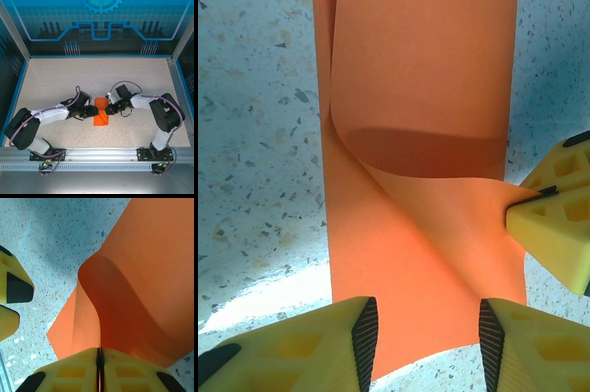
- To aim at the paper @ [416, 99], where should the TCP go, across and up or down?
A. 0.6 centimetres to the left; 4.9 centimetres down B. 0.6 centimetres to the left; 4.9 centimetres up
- B. 0.6 centimetres to the left; 4.9 centimetres up
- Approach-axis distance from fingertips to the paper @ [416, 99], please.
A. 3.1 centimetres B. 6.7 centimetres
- B. 6.7 centimetres
